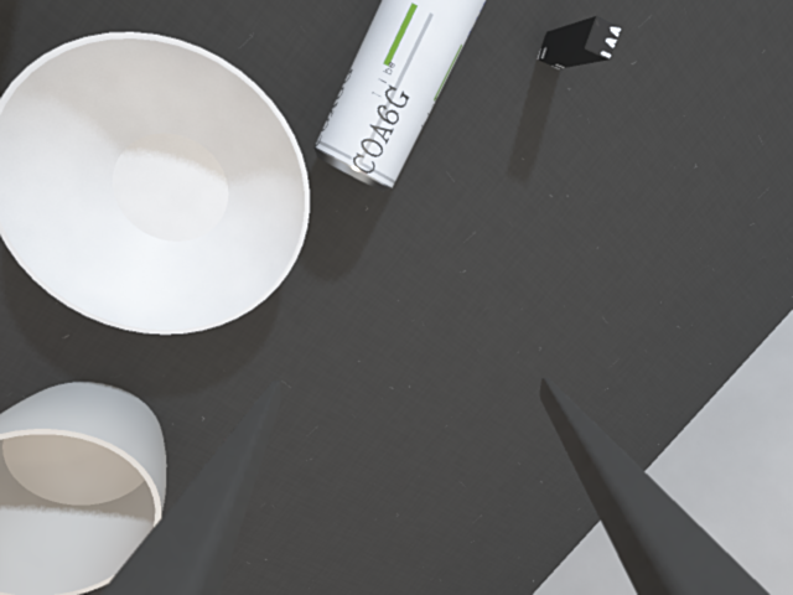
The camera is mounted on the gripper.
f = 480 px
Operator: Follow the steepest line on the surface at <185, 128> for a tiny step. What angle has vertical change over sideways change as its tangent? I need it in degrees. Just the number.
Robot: 35
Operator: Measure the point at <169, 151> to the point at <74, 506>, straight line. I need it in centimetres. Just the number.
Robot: 26.0
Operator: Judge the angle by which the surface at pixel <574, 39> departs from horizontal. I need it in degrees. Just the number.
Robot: 90
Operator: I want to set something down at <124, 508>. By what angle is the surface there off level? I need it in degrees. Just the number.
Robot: 77
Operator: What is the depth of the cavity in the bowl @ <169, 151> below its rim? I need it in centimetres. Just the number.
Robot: 3.9
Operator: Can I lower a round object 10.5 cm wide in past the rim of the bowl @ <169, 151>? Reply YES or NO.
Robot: YES
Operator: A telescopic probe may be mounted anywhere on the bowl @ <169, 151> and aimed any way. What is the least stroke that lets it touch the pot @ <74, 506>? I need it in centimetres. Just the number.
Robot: 5.4
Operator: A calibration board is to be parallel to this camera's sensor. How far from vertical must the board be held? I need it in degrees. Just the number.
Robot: 65
